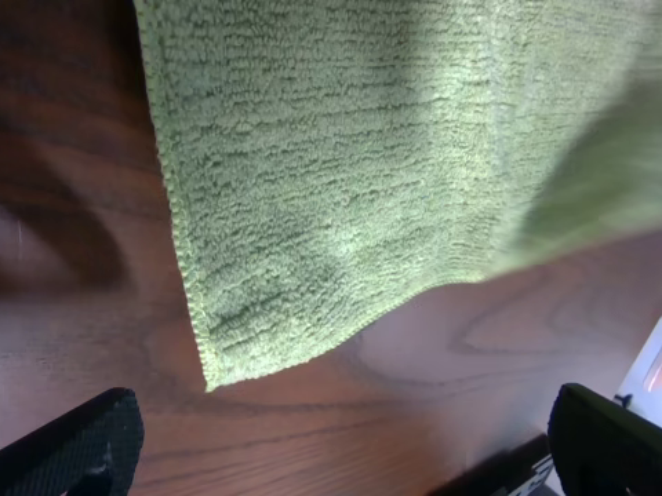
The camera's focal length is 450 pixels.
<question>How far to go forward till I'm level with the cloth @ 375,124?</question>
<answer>approx. 7.6 centimetres</answer>
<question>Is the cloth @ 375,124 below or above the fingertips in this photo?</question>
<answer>above</answer>
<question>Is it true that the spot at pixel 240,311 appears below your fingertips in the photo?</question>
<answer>no</answer>
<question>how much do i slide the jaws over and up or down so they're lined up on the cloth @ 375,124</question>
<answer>right: 1.3 centimetres, up: 4.5 centimetres</answer>
